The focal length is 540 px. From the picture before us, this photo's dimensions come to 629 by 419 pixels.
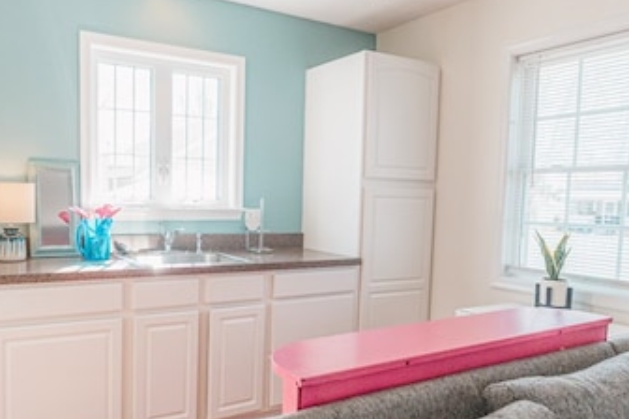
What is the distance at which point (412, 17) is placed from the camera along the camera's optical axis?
3.63 m

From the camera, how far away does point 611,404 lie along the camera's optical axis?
4.15ft

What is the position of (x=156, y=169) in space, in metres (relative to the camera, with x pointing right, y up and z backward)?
(-0.94, 0.23, -3.15)

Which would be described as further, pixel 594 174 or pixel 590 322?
pixel 594 174

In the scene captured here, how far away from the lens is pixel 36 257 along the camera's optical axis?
264 centimetres

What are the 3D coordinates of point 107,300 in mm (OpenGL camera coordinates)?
(-926, -407, -2317)

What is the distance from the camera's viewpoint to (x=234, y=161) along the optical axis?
11.1ft

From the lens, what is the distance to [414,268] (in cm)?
345

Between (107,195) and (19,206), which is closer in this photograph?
(19,206)

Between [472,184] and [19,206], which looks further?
[472,184]

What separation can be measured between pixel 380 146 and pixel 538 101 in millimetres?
847

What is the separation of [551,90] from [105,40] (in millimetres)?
2363

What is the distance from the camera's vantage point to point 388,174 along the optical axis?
3.32m

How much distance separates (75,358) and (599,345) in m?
1.97

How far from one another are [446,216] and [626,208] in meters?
1.00

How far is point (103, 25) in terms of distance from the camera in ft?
9.45

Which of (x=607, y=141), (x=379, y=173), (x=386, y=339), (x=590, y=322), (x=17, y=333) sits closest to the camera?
(x=386, y=339)

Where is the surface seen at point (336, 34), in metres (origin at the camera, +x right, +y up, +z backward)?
(0.13, 1.17, -3.79)

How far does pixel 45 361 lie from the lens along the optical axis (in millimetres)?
2167

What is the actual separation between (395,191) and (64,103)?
195cm

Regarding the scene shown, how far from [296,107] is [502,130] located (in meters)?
1.27

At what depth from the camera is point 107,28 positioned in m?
2.89

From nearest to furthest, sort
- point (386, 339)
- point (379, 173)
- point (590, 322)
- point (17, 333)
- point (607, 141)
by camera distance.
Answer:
point (386, 339), point (590, 322), point (17, 333), point (607, 141), point (379, 173)
